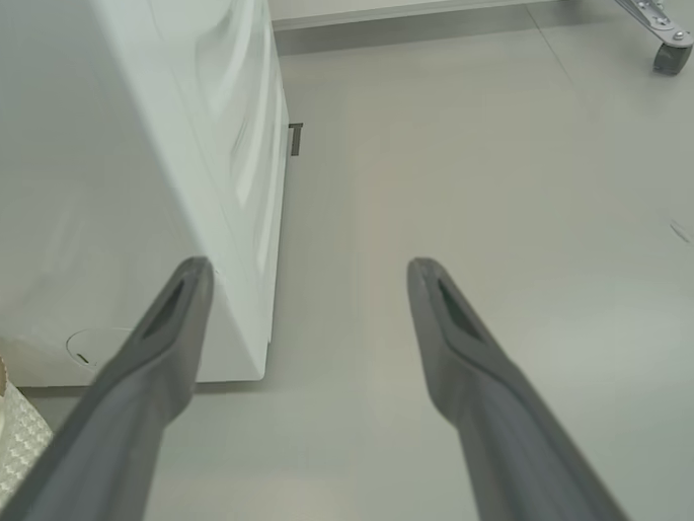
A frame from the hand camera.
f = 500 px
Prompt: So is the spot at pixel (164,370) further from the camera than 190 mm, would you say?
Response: no

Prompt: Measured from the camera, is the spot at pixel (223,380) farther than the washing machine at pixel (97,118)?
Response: yes

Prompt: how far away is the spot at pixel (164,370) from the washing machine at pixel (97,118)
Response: 22.2 cm

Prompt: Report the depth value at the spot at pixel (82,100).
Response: 24.6 cm

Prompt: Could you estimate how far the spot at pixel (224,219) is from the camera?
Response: 39.0 cm

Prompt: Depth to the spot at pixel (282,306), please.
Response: 59.0 cm

